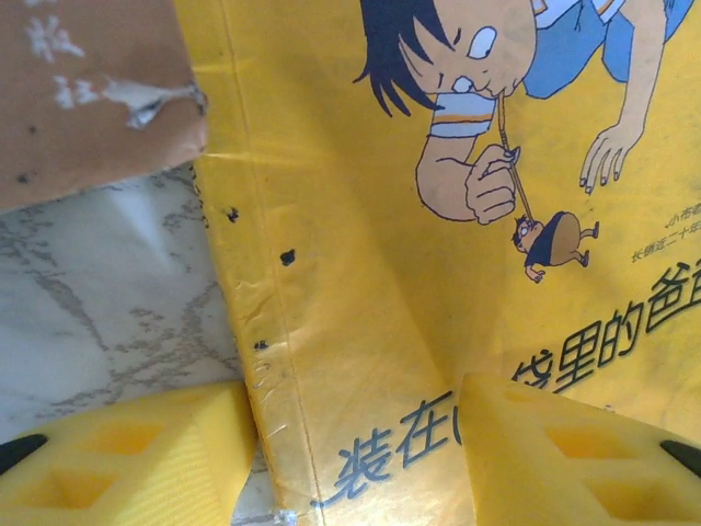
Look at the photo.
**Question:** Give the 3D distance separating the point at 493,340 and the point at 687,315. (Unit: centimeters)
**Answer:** 6.5

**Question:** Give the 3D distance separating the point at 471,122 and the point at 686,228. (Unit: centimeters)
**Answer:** 7.2

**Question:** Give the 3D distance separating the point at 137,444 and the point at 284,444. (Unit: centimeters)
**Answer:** 2.7

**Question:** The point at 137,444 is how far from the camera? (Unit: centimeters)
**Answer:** 6.8

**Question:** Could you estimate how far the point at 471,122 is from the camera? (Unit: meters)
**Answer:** 0.073

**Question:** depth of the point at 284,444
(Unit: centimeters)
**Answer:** 8.3

